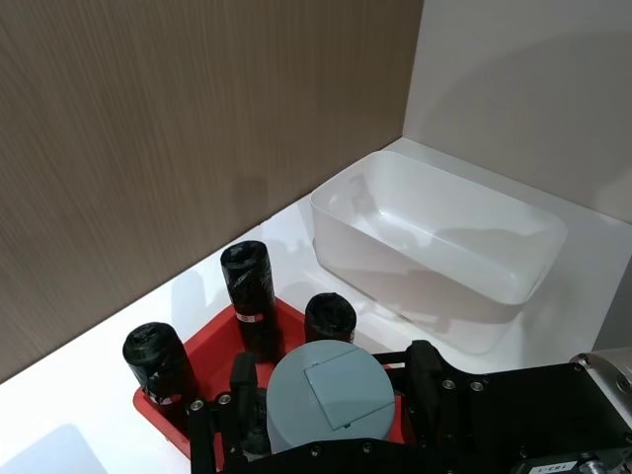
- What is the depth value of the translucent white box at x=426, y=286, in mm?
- 450 mm
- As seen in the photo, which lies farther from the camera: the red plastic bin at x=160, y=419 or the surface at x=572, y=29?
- The surface at x=572, y=29
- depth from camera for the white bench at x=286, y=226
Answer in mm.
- 661 mm
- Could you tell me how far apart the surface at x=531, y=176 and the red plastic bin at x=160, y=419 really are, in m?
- 0.742 m
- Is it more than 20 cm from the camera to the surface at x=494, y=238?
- Yes
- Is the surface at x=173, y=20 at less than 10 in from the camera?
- No
